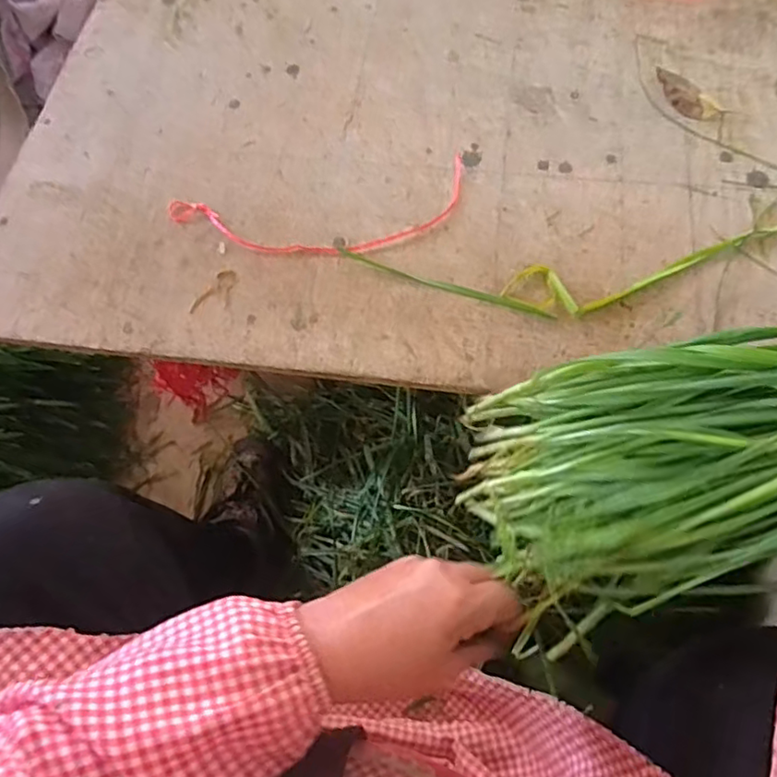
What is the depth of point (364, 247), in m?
0.516
